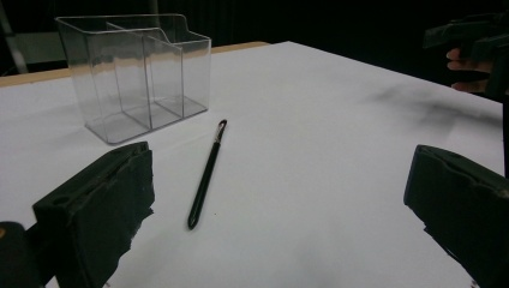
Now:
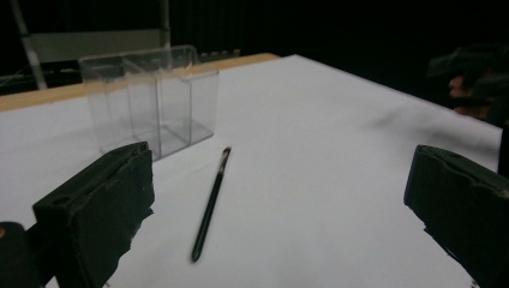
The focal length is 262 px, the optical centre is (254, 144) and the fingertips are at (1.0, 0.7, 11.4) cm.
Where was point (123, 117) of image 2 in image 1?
[110, 94]
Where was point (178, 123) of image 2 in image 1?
[169, 99]
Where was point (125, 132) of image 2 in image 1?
[113, 108]
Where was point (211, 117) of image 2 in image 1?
[205, 93]
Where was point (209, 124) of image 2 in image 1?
[203, 100]
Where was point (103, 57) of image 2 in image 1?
[85, 17]
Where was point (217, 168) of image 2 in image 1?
[213, 139]
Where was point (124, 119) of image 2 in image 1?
[111, 96]
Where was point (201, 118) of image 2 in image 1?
[193, 94]
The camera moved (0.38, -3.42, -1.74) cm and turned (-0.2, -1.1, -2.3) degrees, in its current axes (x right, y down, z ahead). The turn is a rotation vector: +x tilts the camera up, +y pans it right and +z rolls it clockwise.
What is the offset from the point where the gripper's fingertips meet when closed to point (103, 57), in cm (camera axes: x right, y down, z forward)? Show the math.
In image 1: (85, 17)
Lens distortion: small
Corrected for the turn = (85, 17) rotated by (0.2, 1.1, 2.3) degrees = (97, 11)
Shift in y = 11 - 57 = -46 px
Pixels from centre = 11 - 144 = -133 px
Depth = (focal length * move down - pixels from centre * move ahead) / shift = (262 * (-3.42) - (-133) * (-1.74)) / (-46) = (-896.04 - 231.42) / (-46) = -1127.46 / (-46) = 24.5 cm
Right of the camera ~ -14.2 cm
Down from the camera ~ -8.3 cm
From the fingertips = (right, down, depth) - fingertips = (-14.2, -8.3, 24.5) - (1.0, 0.7, 11.4) = (-15.2, -9.0, 13.1) cm
Would the fingertips close on that exact spot? no
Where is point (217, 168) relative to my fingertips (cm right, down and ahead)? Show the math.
In image 1: (213, 139)
Lens distortion: small
Corrected for the turn = (213, 139) rotated by (0.2, 1.1, 2.3) degrees = (218, 137)
Shift in y = 137 - 168 = -31 px
Pixels from centre = 137 - 144 = -7 px
Depth = (focal length * move down - pixels from centre * move ahead) / shift = (262 * (-3.42) - (-7) * (-1.74)) / (-31) = (-896.04 - 12.18) / (-31) = -908.22 / (-31) = 29.3 cm
Right of the camera = (x - centre x) * depth / focal length = (217 - 254) * 29.3 / 262 = -4.1 cm
Down from the camera = (y - centre y) * depth / focal length = (168 - 144) * 29.3 / 262 = 2.7 cm
From the fingertips = (right, down, depth) - fingertips = (-4.1, 2.7, 29.3) - (1.0, 0.7, 11.4) = (-5.1, 2.0, 17.9) cm
Would the fingertips close on that exact spot? no
